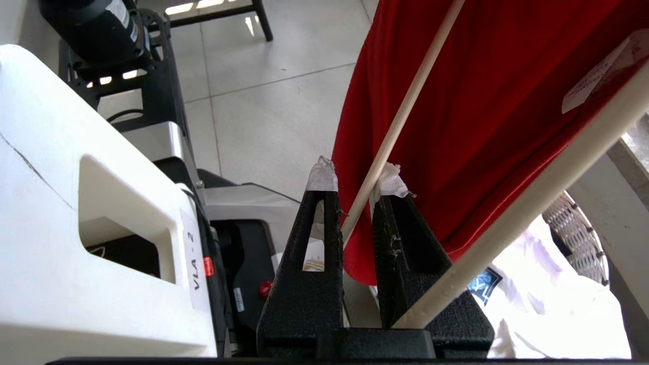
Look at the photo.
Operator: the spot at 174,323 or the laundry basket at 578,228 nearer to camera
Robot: The spot at 174,323.
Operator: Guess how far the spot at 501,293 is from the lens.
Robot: 44.0 cm.
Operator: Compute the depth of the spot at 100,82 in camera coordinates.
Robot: 44.5 cm.
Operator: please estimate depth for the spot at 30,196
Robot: 14.2 cm.
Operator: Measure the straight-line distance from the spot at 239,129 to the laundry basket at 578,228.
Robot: 88.4 cm.
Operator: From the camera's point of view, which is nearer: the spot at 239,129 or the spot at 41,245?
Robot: The spot at 41,245.
